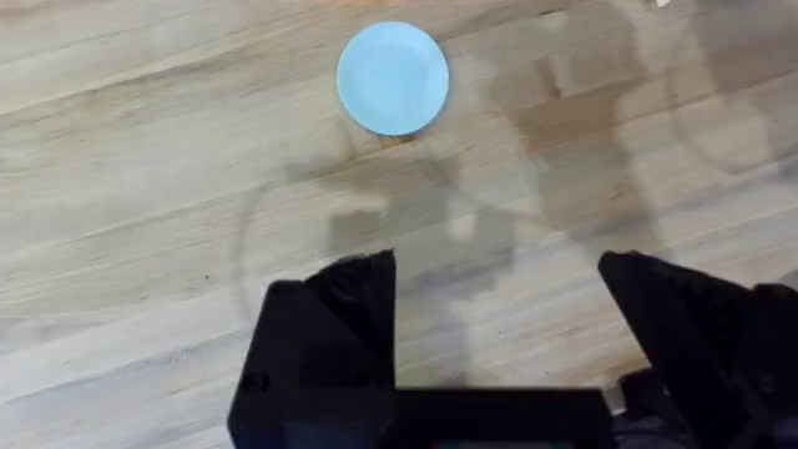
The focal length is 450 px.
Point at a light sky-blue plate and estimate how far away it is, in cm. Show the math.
Location: (392, 62)
Endpoints: (337, 78), (448, 78)
Apparent size = 448 - 337 = 111 px
Physical size ≈ 11.4 cm
Distance = focal length * physical size / apparent size = 450 * 11.4 / 111 = 46.2 cm
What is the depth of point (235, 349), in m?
0.48
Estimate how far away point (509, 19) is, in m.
0.48
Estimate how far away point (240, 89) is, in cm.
46.3
